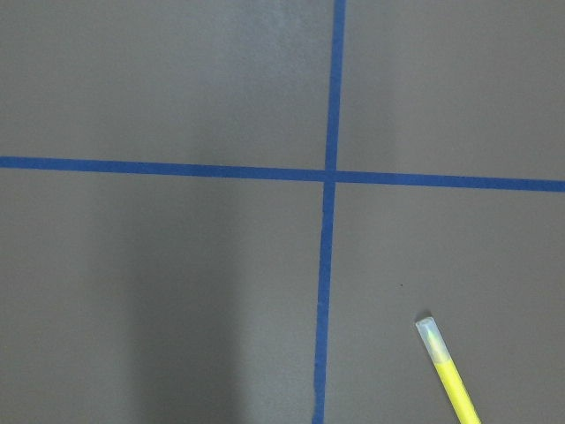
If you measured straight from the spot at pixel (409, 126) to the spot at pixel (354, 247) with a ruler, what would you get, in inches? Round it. 4 in
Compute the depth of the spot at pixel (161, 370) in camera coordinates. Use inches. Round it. 13 in
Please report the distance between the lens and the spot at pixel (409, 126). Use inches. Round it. 13 in
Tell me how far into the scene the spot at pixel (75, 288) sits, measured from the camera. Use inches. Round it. 13 in
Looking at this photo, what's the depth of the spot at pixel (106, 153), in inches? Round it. 13 in
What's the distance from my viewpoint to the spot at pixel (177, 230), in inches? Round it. 13 in
